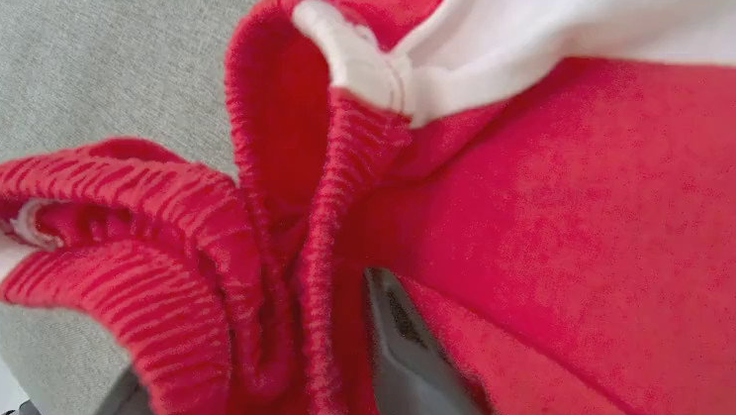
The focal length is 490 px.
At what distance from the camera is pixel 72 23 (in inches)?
8.16

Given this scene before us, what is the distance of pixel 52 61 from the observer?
0.681ft

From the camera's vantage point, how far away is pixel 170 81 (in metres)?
0.173

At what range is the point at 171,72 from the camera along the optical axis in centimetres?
17.4

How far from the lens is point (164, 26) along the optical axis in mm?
180

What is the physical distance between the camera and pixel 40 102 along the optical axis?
205 millimetres

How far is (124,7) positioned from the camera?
0.631 feet
